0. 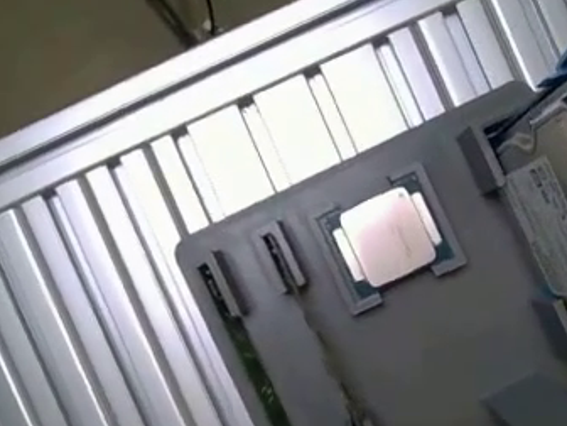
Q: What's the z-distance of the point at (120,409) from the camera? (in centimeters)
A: 35.8 centimetres
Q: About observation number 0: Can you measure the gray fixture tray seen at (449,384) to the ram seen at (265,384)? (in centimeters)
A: 9.7 centimetres
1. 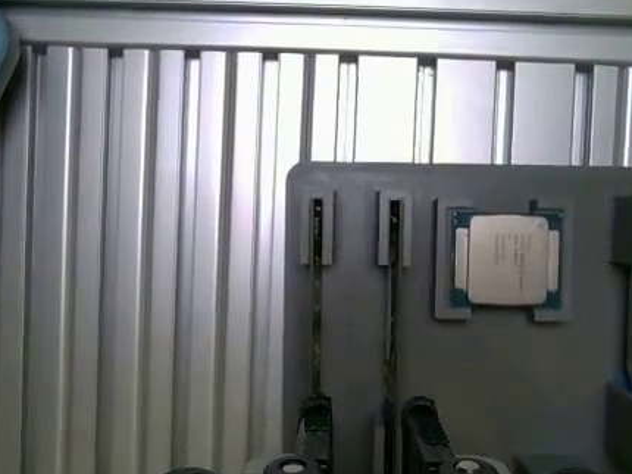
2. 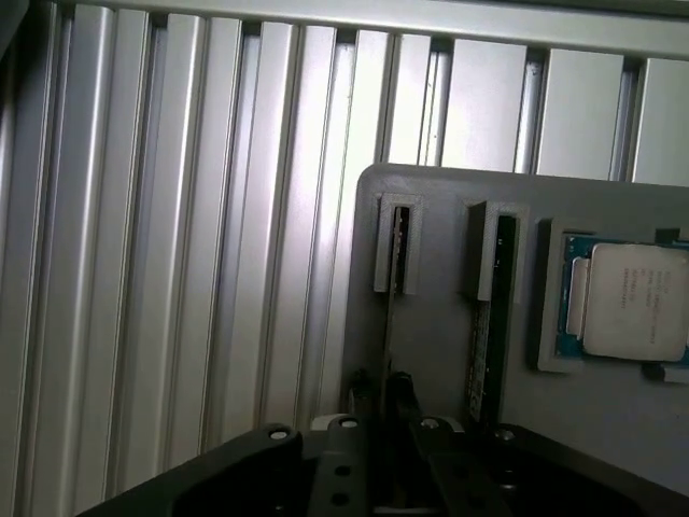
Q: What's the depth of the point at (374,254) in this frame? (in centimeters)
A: 16.9 centimetres
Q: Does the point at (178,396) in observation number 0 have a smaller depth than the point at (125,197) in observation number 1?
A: no
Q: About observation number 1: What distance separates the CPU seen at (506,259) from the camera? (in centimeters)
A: 27.1 centimetres
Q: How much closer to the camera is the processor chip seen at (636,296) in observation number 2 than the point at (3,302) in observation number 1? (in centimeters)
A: 14.4 centimetres
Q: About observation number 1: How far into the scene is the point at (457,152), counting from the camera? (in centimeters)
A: 29.0 centimetres
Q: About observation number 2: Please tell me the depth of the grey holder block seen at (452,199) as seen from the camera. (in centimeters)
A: 16.9 centimetres
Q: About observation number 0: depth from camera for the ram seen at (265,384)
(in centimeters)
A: 34.3 centimetres
